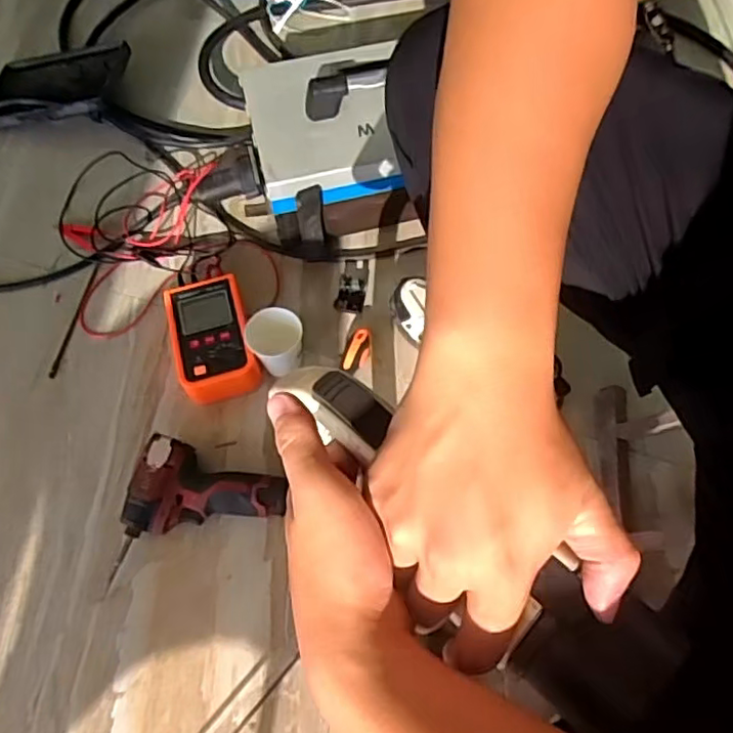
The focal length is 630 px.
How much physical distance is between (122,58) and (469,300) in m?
1.17

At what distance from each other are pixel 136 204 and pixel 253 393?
16.19 inches

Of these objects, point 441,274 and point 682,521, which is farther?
point 682,521

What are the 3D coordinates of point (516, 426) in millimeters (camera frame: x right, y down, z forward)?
(63, 25, 262)

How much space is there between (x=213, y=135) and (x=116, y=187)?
211mm

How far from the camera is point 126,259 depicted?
989 mm

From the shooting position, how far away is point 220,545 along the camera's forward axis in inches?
31.17

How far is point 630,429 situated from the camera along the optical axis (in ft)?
2.65

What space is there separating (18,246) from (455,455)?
3.260 feet

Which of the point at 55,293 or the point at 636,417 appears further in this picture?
the point at 55,293

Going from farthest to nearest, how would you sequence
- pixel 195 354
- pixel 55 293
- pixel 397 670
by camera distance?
1. pixel 55 293
2. pixel 195 354
3. pixel 397 670

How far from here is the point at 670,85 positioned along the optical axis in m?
0.40

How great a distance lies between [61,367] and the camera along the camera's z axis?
0.92 metres

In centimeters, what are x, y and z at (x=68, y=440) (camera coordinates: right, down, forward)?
(-39.9, 9.8, 86.7)

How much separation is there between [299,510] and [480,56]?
0.22m

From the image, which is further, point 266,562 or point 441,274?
point 266,562

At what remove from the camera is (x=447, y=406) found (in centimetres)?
26.5

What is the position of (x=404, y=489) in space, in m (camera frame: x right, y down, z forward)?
(0.017, 0.052, 0.269)

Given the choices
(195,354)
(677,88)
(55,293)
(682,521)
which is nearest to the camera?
(677,88)

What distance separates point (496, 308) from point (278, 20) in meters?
1.20

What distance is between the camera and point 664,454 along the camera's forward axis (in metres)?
0.81

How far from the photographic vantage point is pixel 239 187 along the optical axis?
0.98 m

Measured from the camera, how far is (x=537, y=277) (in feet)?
0.85
